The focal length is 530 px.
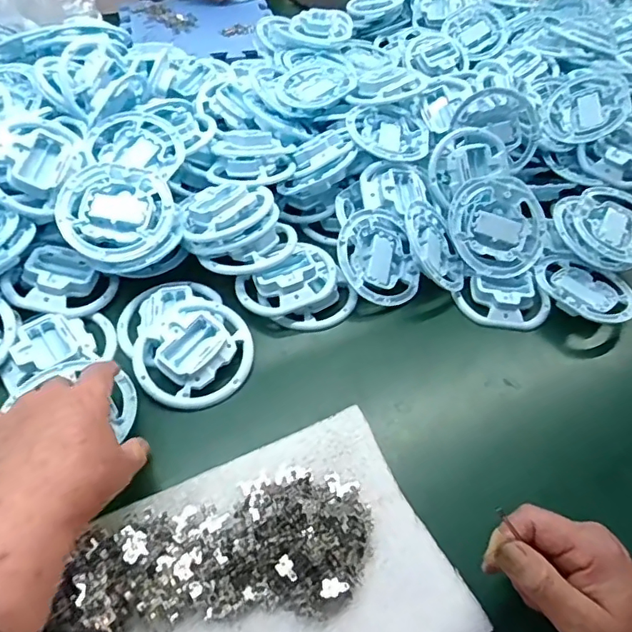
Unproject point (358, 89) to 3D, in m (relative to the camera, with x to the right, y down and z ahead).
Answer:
(0.056, -0.295, 0.671)

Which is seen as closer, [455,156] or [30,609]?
[30,609]

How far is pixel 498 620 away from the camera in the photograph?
378mm

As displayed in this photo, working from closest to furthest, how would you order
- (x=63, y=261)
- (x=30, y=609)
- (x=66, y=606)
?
(x=30, y=609), (x=66, y=606), (x=63, y=261)

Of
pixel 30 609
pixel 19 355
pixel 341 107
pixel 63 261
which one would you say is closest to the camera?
pixel 30 609

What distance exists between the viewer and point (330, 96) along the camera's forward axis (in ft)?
2.250

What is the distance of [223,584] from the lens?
1.247ft

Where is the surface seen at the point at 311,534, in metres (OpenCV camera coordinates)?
(-0.003, 0.152, 0.392)

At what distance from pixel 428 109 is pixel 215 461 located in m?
0.488

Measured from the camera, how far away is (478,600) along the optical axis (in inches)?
15.13

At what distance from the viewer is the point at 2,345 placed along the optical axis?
50.0 centimetres

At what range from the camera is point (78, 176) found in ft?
1.777

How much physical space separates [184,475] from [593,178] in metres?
0.576

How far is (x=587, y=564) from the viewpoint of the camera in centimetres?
33.0

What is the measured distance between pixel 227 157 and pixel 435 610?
491 mm

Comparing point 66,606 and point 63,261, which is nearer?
point 66,606

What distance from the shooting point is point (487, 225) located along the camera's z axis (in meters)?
0.580

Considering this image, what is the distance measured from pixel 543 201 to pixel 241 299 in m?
0.393

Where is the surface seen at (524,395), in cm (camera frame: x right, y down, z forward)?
(20.0, 7.5, 51.2)

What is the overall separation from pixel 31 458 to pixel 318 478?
204mm

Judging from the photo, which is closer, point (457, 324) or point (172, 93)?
point (457, 324)

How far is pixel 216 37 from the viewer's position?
0.986 metres

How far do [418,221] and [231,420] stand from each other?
0.289m
